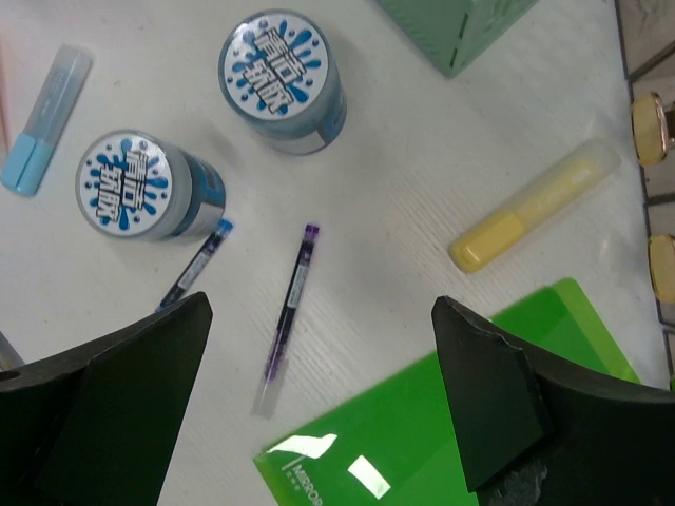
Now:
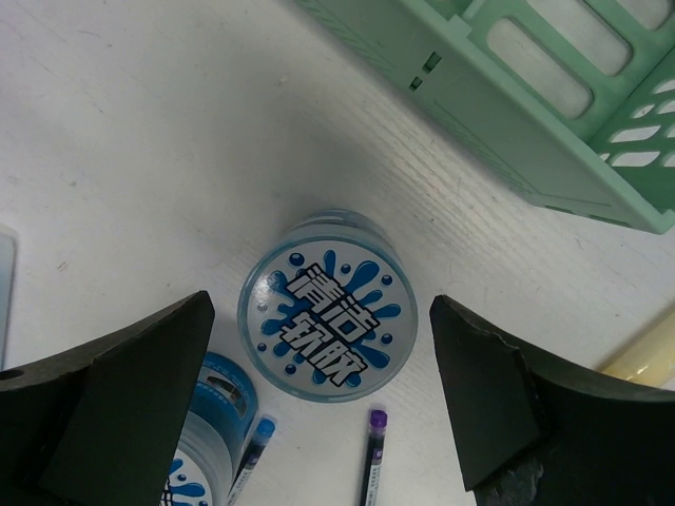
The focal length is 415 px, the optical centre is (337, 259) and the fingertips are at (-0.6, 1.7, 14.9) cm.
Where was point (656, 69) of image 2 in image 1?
out of view
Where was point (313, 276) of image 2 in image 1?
[271, 36]
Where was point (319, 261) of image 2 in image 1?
[276, 27]
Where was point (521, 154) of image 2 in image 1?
out of view
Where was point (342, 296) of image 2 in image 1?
[286, 51]
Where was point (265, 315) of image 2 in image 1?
[236, 58]
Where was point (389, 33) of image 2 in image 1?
out of view
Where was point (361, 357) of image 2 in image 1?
[290, 94]
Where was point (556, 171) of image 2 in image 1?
out of view
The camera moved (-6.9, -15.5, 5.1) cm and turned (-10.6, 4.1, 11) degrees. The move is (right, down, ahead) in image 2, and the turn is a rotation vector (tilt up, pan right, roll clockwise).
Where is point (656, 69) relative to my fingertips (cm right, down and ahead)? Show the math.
Match in image 1: out of view, so can't triangulate
Estimated depth ≈ 17.7 cm
Right of the camera ≈ 13.8 cm
Down from the camera ≈ -8.2 cm
Offset = (right, down, depth) - fingertips = (13.8, -8.2, 17.7) - (-0.6, 1.7, 14.9) = (14.4, -9.9, 2.8) cm
Is that point where the fingertips would close? no
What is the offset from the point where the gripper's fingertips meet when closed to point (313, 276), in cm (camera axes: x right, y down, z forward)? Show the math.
Match in image 1: (271, 36)
Lens distortion: small
Without the rotation = (271, 36) rotated by (10.6, -4.1, -11) degrees = (174, -57)
Shift in y = -57 - 276 = -333 px
Pixels from centre = -57 - 259 = -316 px
Depth = (focal length * move down - pixels from centre * move ahead) / shift = (415 * (-15.5) - (-316) * 5.1) / (-333) = (-6432.5 - (-1611.6)) / (-333) = -4820.9 / (-333) = 14.5 cm
Right of the camera = (x - centre x) * depth / focal length = (313 - 337) * 14.5 / 415 = -0.8 cm
Down from the camera = (y - centre y) * depth / focal length = (276 - 259) * 14.5 / 415 = 0.6 cm
Offset = (right, down, depth) - fingertips = (-0.8, 0.6, 14.5) - (-0.6, 1.7, 14.9) = (-0.2, -1.1, -0.4) cm
Is that point where the fingertips would close? maybe
